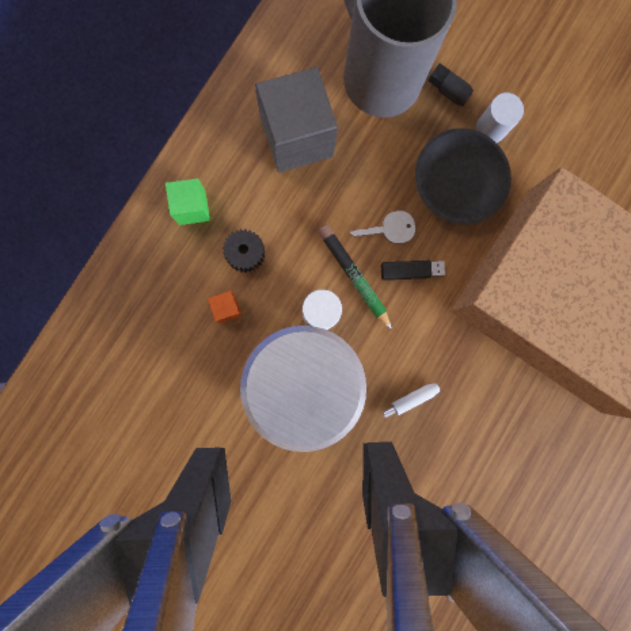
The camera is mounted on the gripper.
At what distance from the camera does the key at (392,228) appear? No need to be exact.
0.37 metres
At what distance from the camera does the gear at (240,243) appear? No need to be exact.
0.35 metres
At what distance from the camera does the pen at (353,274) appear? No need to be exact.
0.36 metres
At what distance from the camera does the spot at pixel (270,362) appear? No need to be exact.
0.25 metres
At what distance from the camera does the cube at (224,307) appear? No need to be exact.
0.34 metres
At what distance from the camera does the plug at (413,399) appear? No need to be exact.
0.35 metres
